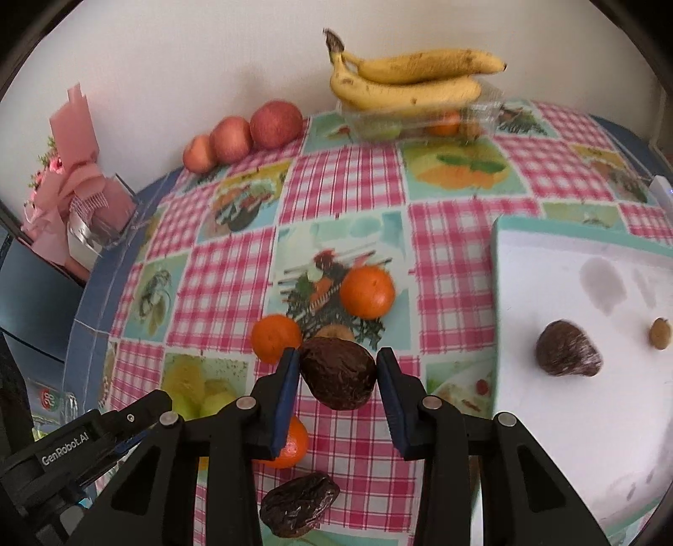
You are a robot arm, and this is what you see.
Operator: Does the gap between the lens and the pink-checked tablecloth near (349,185) exceed 0.46 metres?
Robot: No.
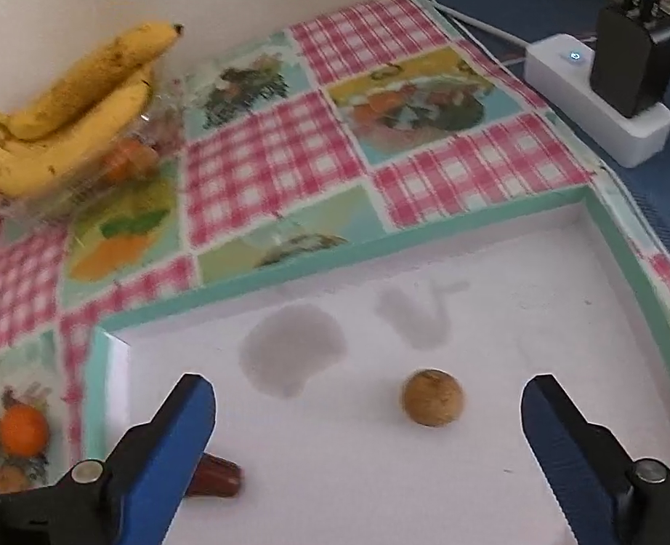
Operator: Does the gap between the lens and the white tray near (607,227) exceed 0.14 metres?
Robot: Yes.
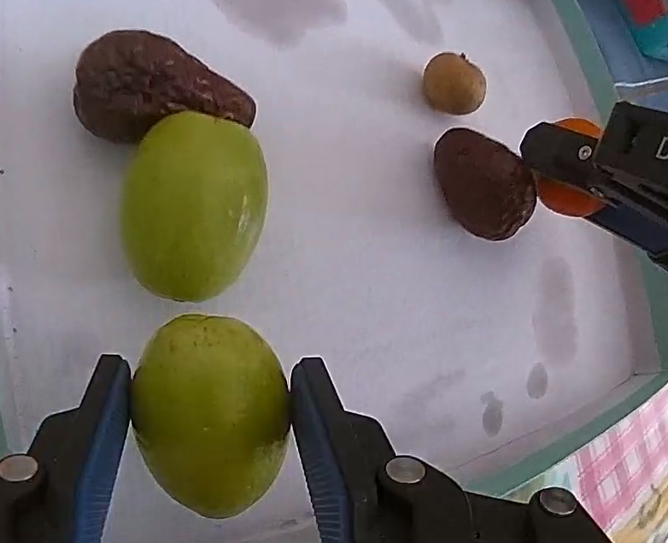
Operator: Does the gap between the lens and the spot at (170,314) exceed 0.3 metres?
Robot: No.
